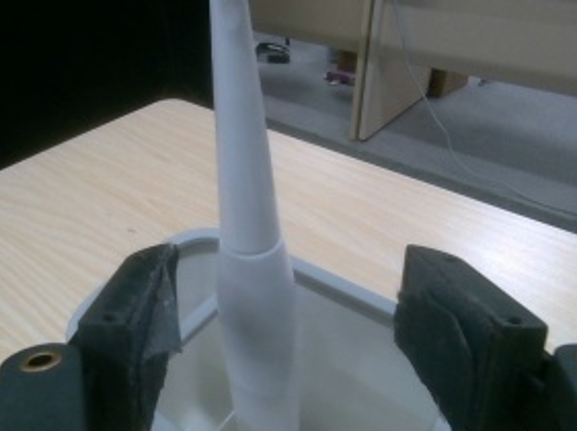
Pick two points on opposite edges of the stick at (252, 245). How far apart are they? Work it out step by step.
Physical size ≈ 1.7 cm
Edge pixels: (219, 247), (284, 245)
Apparent size = √((284 − 219)² + (247 − 245)²) = 65 px
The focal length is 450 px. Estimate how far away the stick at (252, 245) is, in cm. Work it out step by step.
Depth = focal length × physical size ÷ apparent size = 450 × 1.7 ÷ 65 = 11.8 cm
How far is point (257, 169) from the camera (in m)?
0.10
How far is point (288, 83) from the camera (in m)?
2.60
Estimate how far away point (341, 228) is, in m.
0.37
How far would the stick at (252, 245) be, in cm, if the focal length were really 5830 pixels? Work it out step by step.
Depth = focal length × physical size ÷ apparent size = 5830 × 1.7 ÷ 65 = 152.5 cm
